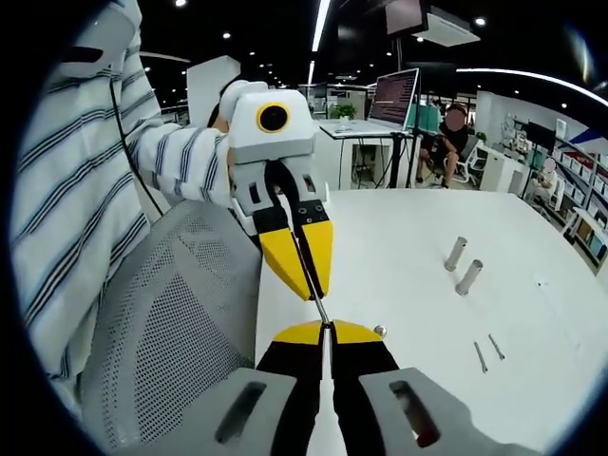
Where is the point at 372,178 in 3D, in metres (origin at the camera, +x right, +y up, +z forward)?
(0.726, 0.708, 2.492)

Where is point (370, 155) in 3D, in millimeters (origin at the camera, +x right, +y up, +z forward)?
(665, 972, 2347)

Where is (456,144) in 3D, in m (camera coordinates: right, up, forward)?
(1.472, 0.925, 1.601)

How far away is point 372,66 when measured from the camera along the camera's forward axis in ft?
11.50

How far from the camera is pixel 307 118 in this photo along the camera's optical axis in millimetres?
151

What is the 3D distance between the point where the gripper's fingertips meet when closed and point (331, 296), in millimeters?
163

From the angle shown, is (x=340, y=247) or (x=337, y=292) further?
(x=340, y=247)

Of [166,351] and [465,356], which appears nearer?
[166,351]

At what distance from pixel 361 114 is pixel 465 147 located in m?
3.04

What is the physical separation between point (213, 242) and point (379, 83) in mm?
924

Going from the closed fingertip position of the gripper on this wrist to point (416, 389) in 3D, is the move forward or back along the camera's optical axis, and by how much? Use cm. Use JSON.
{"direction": "back", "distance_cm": 8.2}

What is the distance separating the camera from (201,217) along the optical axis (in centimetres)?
26.5

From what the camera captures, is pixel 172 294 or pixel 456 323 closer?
pixel 172 294

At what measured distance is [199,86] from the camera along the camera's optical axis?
1790 millimetres

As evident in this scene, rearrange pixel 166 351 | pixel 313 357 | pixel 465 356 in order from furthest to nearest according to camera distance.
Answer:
pixel 465 356
pixel 166 351
pixel 313 357

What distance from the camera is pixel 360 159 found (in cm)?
237.8

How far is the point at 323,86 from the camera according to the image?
406.2cm

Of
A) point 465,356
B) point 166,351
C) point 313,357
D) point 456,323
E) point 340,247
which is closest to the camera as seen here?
point 313,357

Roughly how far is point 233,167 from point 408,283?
0.30 m

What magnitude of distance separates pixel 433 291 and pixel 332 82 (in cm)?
540.8

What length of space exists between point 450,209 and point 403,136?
0.28 m

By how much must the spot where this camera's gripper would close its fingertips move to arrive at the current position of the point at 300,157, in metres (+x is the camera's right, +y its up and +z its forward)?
(-0.020, 0.133, 0.055)

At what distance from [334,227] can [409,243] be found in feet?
0.54

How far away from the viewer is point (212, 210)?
289 millimetres

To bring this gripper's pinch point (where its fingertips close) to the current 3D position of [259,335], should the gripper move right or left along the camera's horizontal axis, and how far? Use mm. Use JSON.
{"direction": "left", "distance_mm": 79}

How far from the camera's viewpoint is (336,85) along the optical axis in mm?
4086

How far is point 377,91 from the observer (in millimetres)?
719
